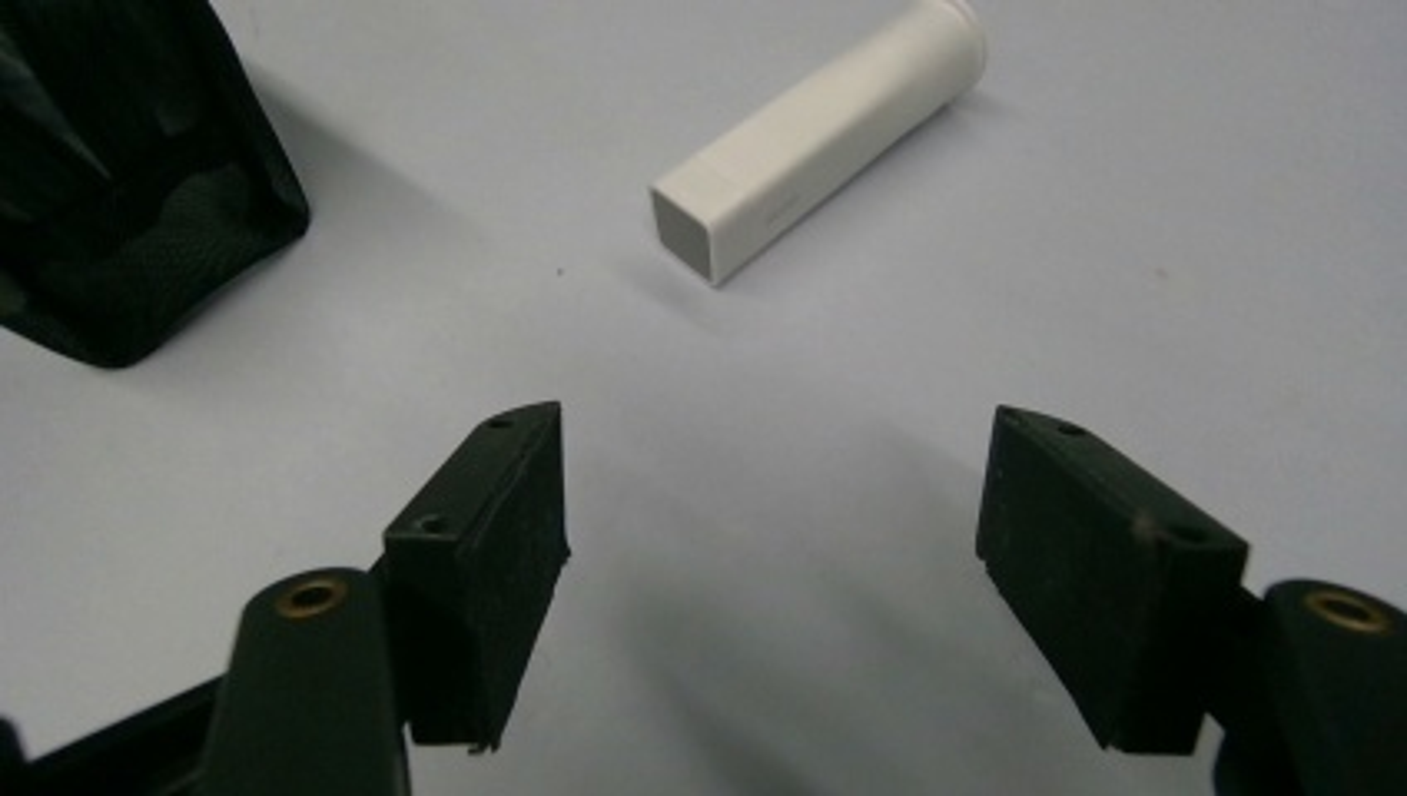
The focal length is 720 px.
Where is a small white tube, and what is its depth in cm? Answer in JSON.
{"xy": [741, 190], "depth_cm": 14.5}
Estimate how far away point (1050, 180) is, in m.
0.172
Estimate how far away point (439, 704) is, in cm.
6.7
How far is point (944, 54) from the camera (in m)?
0.165
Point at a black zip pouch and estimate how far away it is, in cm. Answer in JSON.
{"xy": [154, 200], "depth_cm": 14.0}
